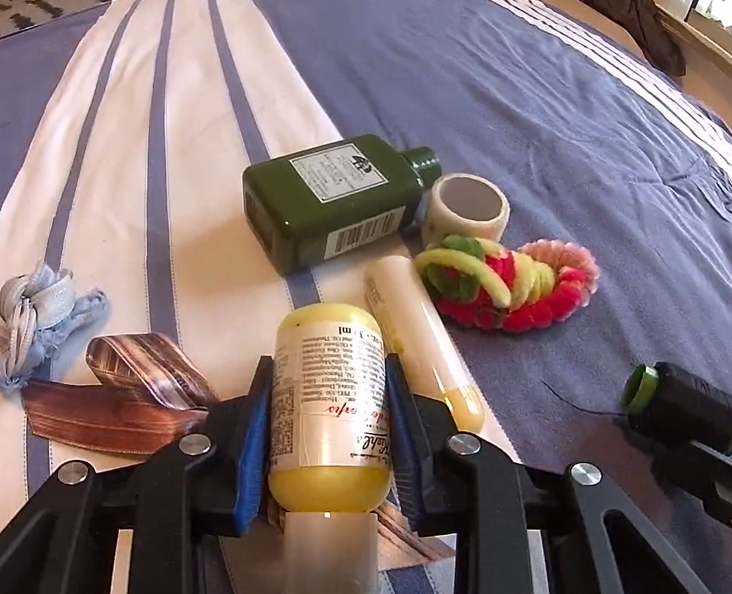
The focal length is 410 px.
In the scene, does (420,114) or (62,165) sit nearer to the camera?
(62,165)

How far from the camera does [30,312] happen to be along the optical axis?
0.330ft

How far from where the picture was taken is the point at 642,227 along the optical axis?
0.196 m

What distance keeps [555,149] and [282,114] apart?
170 mm

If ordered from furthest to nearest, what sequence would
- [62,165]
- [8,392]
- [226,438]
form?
[62,165], [8,392], [226,438]

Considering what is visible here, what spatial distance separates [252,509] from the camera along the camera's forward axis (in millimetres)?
71

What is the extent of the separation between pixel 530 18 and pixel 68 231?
0.728m

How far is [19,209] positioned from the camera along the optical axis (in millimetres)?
155

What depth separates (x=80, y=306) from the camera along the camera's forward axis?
0.120m

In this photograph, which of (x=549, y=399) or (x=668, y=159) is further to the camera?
(x=668, y=159)

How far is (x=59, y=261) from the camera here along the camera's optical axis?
13.9cm

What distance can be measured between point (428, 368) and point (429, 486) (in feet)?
0.163

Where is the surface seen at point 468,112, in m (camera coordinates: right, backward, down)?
(0.069, -0.243, -0.119)

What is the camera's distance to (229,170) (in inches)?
7.12

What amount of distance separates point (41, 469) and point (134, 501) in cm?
6.8

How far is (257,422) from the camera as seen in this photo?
88mm

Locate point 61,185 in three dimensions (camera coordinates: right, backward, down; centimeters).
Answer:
(-16.1, -16.8, -5.7)

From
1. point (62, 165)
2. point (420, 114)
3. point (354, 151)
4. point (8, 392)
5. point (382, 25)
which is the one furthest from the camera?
point (382, 25)

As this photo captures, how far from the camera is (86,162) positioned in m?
0.180

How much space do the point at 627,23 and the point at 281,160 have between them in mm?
1138

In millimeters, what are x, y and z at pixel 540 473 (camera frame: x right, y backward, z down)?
(38, -77, 38)

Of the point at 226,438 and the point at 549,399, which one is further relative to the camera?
the point at 549,399

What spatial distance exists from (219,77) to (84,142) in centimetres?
10.3
